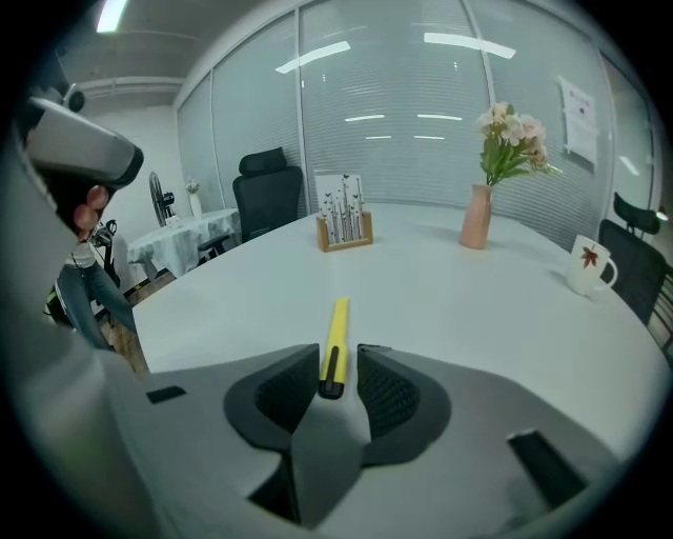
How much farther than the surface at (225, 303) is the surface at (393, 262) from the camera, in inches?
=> approximately 2.7 inches
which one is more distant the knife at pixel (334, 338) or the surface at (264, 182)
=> the surface at (264, 182)
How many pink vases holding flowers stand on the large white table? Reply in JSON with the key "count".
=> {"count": 1}
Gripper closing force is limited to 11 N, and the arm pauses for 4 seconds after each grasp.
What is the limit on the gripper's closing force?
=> 11 N
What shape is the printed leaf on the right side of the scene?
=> It is shaped like a maple leaf, with several pointed lobes.
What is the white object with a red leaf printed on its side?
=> It is a mug.
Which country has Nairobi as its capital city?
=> Nairobi is the capital city of Kenya.
